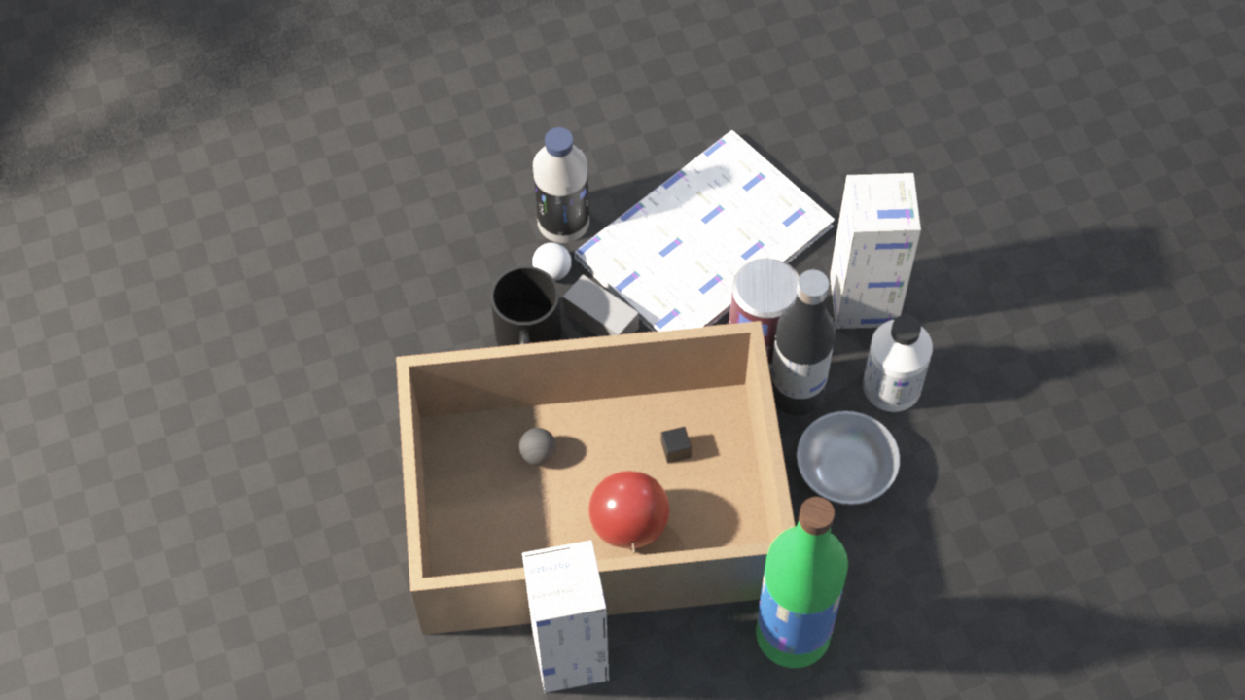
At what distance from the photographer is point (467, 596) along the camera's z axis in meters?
1.924

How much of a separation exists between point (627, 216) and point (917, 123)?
36.8cm

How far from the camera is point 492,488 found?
2077 mm

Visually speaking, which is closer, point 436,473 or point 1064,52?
point 436,473

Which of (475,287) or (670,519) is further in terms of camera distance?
(475,287)

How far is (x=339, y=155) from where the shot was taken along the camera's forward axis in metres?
2.288

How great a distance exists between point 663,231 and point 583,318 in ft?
0.478

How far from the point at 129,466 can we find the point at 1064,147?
1.122m

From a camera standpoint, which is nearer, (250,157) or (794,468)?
(794,468)

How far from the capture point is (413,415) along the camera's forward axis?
6.633 ft

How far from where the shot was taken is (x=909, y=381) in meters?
2.062

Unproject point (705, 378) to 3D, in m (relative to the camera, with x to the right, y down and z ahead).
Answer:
(0.090, 0.031, 2.112)

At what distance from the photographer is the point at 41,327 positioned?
2.179 metres

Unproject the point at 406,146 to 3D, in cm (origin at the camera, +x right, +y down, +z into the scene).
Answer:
(-25.4, -23.9, 229.3)

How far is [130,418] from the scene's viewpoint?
2.123 meters

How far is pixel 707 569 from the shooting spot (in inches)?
76.01

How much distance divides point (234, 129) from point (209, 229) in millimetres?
140
